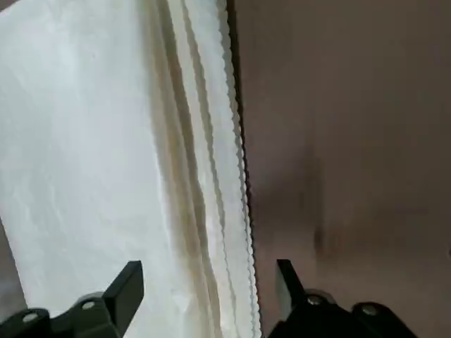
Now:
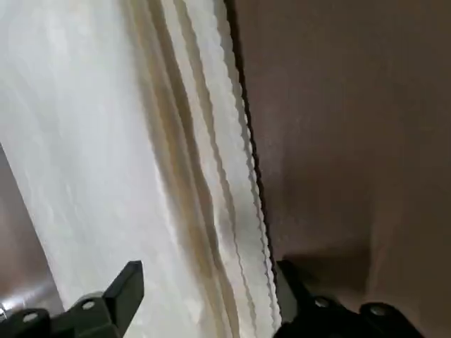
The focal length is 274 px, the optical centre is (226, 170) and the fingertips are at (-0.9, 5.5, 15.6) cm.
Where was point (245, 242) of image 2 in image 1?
[232, 244]
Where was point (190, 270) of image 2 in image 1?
[181, 267]
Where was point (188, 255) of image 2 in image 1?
[180, 254]
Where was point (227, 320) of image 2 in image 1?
[210, 312]
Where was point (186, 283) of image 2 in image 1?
[176, 279]
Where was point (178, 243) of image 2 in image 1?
[172, 245]
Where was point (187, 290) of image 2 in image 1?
[177, 286]
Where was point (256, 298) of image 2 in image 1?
[238, 291]
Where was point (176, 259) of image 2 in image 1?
[168, 258]
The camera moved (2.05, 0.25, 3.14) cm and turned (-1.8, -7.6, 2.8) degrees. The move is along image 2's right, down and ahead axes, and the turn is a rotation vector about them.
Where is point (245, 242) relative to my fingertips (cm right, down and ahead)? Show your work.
Same point in image 1: (232, 244)
Lens distortion: small
Without the rotation = (232, 244) rotated by (1.8, 7.6, -2.8) degrees = (272, 234)
Disparity in x = 272 - 245 = 27 px
Pixels from centre = 272 - 226 = 46 px
Depth = (focal length * move right - pixels from centre * move ahead) / disparity = (274 * 2.05 - 46 * 3.14) / 27 = (561.7 - 144.44) / 27 = 417.26 / 27 = 15.5 cm
Right of the camera = (x - centre x) * depth / focal length = (245 - 226) * 15.5 / 274 = 1.1 cm
Down from the camera = (y - centre y) * depth / focal length = (242 - 170) * 15.5 / 274 = 4.1 cm
From the fingertips = (right, down, depth) - fingertips = (1.1, 4.1, 15.5) - (-0.9, 5.5, 15.6) = (2.0, -1.4, -0.1) cm
Would closing now pinch that exact spot? maybe
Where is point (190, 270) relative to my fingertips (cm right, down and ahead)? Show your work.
Same point in image 1: (181, 267)
Lens distortion: small
Without the rotation = (181, 267) rotated by (1.8, 7.6, -2.8) degrees = (222, 258)
Disparity in x = 222 - 190 = 32 px
Pixels from centre = 222 - 226 = -4 px
Depth = (focal length * move right - pixels from centre * move ahead) / disparity = (274 * 2.05 - (-4) * 3.14) / 32 = (561.7 - (-12.56)) / 32 = 574.26 / 32 = 17.9 cm
Right of the camera = (x - centre x) * depth / focal length = (190 - 226) * 17.9 / 274 = -2.4 cm
Down from the camera = (y - centre y) * depth / focal length = (270 - 170) * 17.9 / 274 = 6.5 cm
From the fingertips = (right, down, depth) - fingertips = (-2.4, 6.5, 17.9) - (-0.9, 5.5, 15.6) = (-1.5, 1.0, 2.3) cm
Would closing now pinch that exact spot? no
